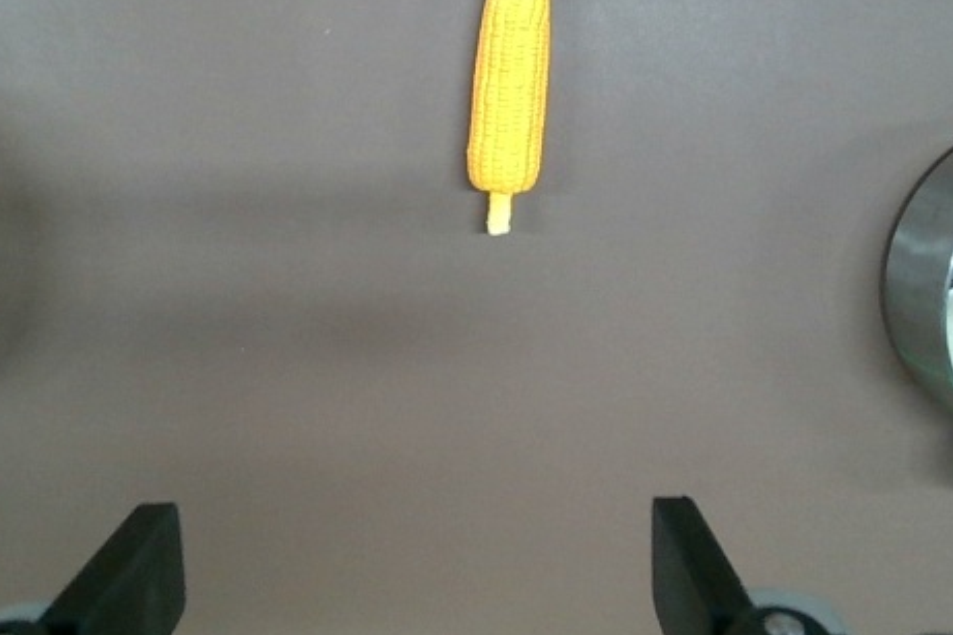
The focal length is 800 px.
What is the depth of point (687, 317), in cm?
58.5
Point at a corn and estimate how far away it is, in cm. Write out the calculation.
Location: (511, 79)
Edge pixels: (476, 72), (546, 78)
Size in pixels = √((546 − 476)² + (78 − 72)²) = 70 px
Physical size ≈ 4.6 cm
Depth = focal length × physical size / size in pixels = 800 × 4.6 / 70 = 52.6 cm
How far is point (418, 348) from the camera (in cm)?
59.4
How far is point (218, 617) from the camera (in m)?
0.635
